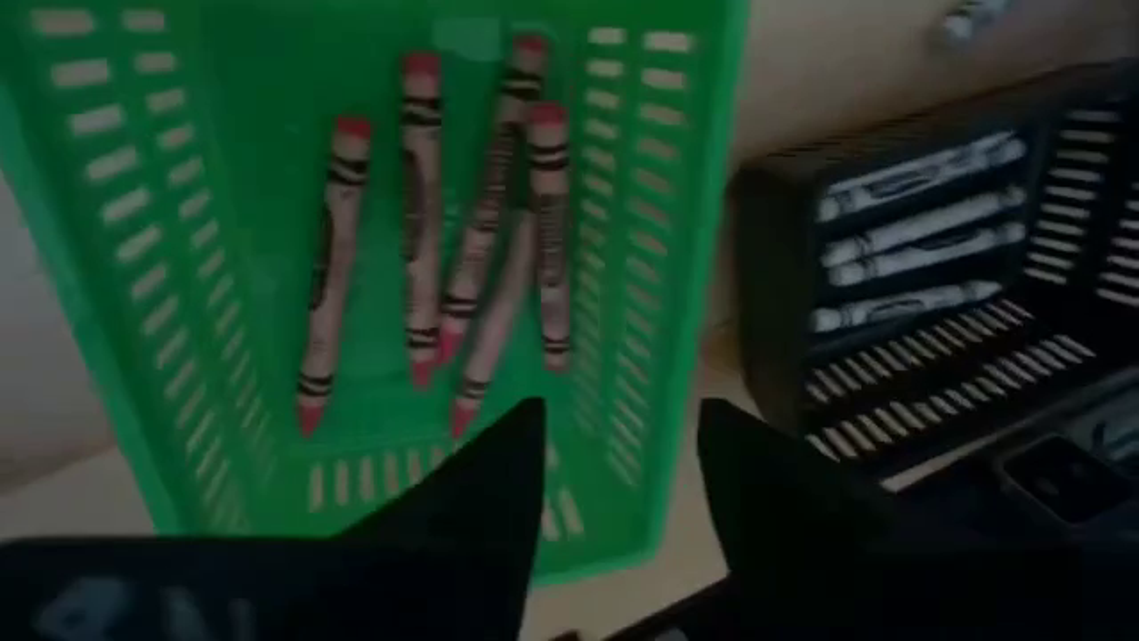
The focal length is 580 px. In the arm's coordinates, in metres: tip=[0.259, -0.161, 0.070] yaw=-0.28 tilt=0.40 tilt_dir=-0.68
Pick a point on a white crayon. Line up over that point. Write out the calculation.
White crayon: at (876, 310)
Going straight down, the gripper lands at: (520, 283)
Gap right in the picture: about 0.134 m
Gap up in the picture: about -0.028 m
Picture right, in the arm's axes = (cos(yaw), sin(yaw)) = (cos(-0.28), sin(-0.28)) = (0.961, -0.276)
Picture up, in the arm's axes = (-sin(yaw), cos(yaw)) = (0.276, 0.961)
Move = gap right * picture right + gap up * picture up = 0.134 * (0.961, -0.276) + (-0.028) * (0.276, 0.961) = (0.121, -0.064) m
New position = tip + move = (0.259, -0.161) + (0.121, -0.064) = (0.380, -0.225) m
Distance to move = sqrt(0.121^2 + (-0.064)^2) = 0.137 m
Lined up before moving (within 0.02 m)? 0.137 >= 0.02, so no
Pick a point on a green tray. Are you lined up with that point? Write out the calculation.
Green tray: at (175, 97)
Going straight down, the gripper lands at: (520, 283)
Gap right in the picture: about -0.071 m
Gap up in the picture: about 0.055 m
Picture right, in the arm's axes = (cos(yaw), sin(yaw)) = (cos(-0.28), sin(-0.28)) = (0.961, -0.276)
Picture up, in the arm's axes = (-sin(yaw), cos(yaw)) = (0.276, 0.961)
Move = gap right * picture right + gap up * picture up = -0.071 * (0.961, -0.276) + 0.055 * (0.276, 0.961) = (-0.053, 0.072) m
New position = tip + move = (0.259, -0.161) + (-0.053, 0.072) = (0.206, -0.089) m
Distance to move = sqrt((-0.053)^2 + 0.072^2) = 0.089 m
Lined up (within 0.02 m)? 0.089 >= 0.02, so no
